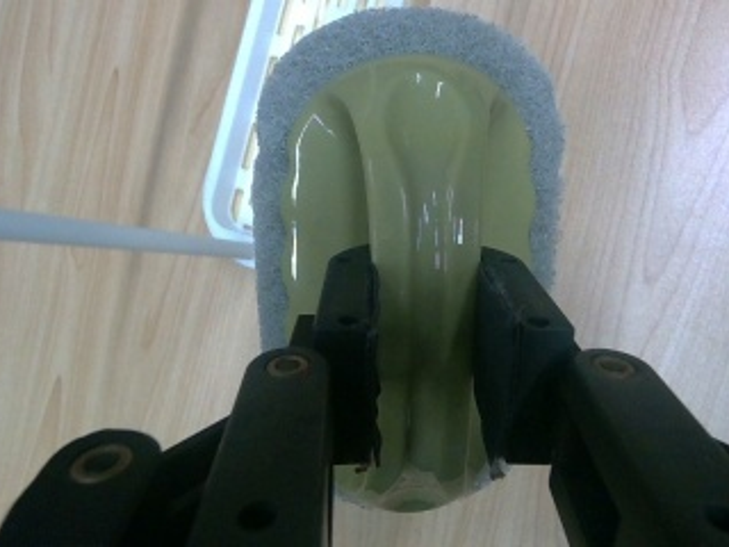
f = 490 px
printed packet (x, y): No printed packet in this image
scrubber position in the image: [411, 229]
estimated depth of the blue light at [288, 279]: No blue light in this image
